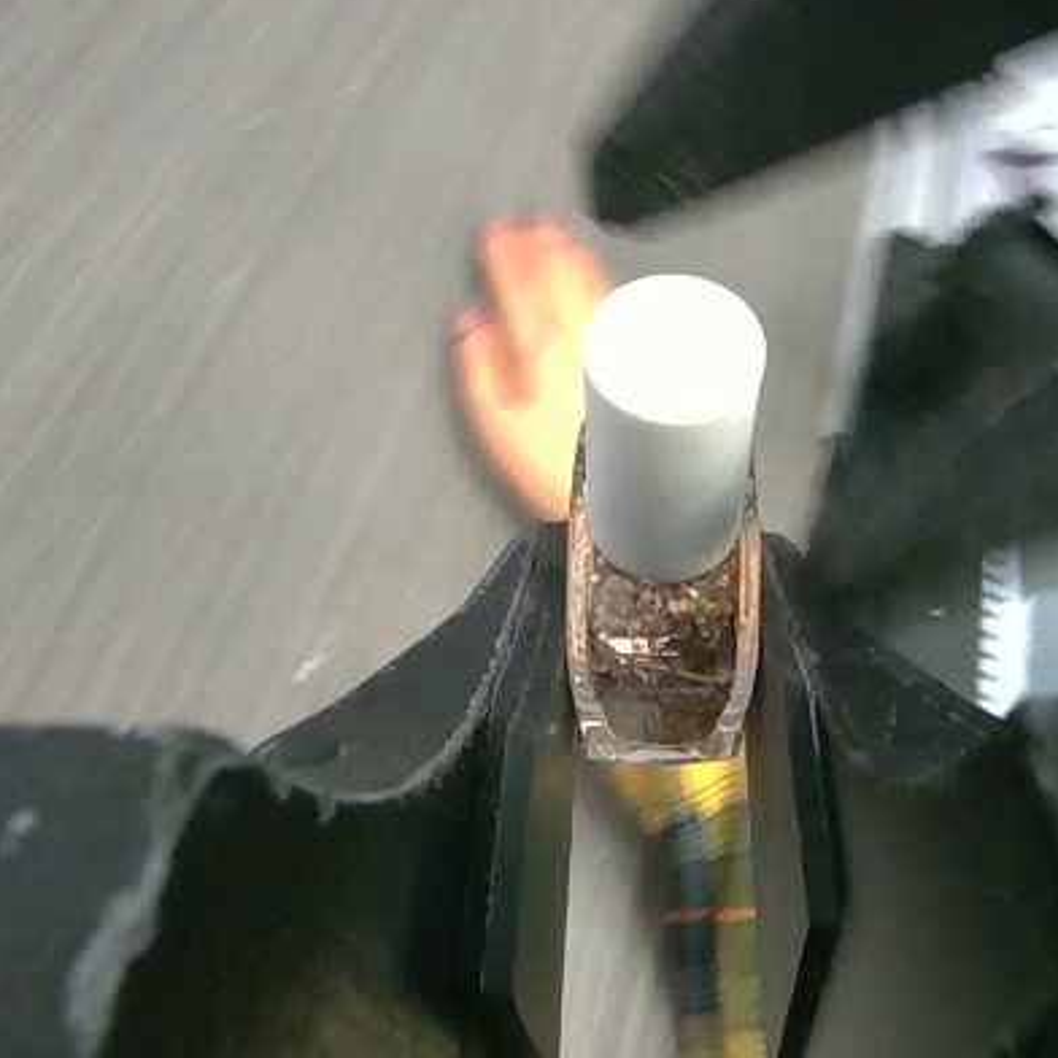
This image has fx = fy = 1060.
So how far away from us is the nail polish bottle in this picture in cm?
10.5 centimetres.

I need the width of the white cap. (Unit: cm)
1.4 centimetres.

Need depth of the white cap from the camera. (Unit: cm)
8.8 centimetres.

